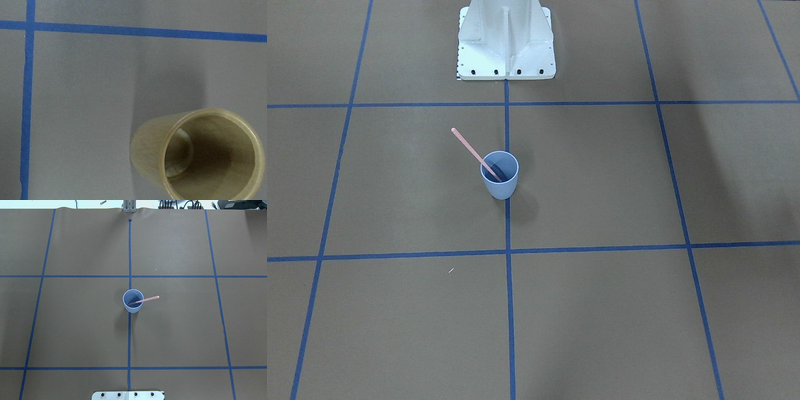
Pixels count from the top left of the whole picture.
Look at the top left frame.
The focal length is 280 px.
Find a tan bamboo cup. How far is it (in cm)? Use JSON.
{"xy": [200, 160], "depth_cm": 31.8}
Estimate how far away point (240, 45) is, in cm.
35.2
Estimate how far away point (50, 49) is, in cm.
33.3
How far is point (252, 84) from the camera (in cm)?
35.2
